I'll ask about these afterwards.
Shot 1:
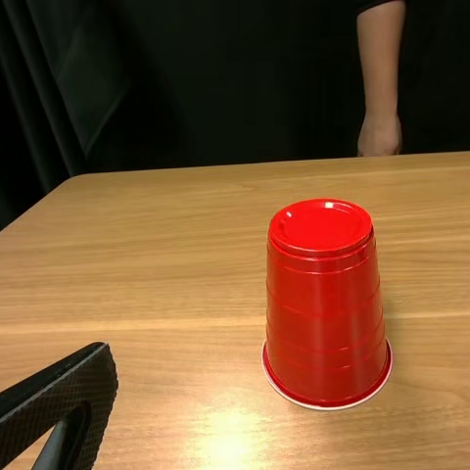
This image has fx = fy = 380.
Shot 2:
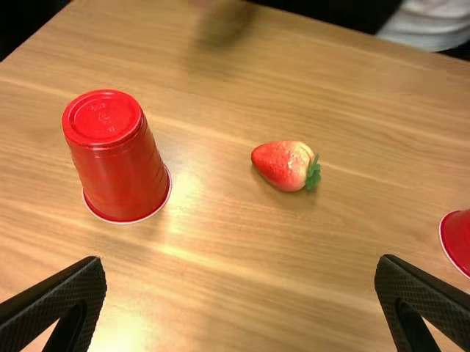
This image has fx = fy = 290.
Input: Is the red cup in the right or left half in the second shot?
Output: left
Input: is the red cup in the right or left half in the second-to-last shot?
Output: right
